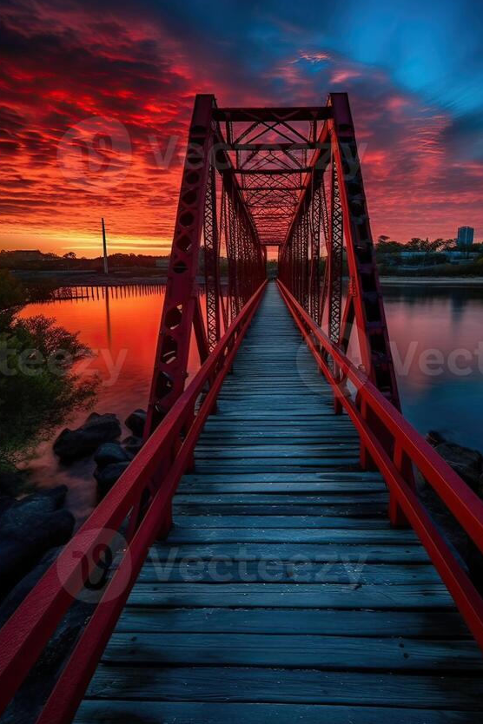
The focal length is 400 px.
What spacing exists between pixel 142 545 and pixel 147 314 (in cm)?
5672

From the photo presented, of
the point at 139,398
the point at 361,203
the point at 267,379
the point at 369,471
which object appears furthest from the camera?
the point at 139,398

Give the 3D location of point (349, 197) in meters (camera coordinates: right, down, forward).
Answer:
(1.56, -2.37, 5.74)

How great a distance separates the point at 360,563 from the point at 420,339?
38111 millimetres

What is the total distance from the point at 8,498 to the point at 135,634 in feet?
30.9

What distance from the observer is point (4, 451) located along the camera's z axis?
12.2 meters

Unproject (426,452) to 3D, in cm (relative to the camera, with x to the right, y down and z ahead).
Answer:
(124, 61, 260)

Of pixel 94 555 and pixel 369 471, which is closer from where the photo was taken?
pixel 94 555

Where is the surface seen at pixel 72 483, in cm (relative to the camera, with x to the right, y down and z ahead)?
(-492, 355, 1178)

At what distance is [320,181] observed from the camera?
40.7ft

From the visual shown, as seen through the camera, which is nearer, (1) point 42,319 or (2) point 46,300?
(1) point 42,319

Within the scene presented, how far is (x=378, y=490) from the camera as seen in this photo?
13.9 feet

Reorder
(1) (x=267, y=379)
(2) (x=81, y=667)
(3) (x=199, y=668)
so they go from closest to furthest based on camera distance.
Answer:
(2) (x=81, y=667) < (3) (x=199, y=668) < (1) (x=267, y=379)

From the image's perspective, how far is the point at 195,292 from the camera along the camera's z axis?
17.3 feet

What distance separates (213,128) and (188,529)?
6858mm

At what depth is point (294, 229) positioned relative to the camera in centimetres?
2569

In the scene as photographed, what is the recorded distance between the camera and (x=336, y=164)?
20.8 feet

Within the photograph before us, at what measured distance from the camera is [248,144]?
9229 millimetres

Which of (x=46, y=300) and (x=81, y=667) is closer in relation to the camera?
(x=81, y=667)

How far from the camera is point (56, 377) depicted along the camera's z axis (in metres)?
19.5

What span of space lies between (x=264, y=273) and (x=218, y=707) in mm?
54091

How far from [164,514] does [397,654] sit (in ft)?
6.68

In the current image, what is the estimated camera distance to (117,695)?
2171 mm
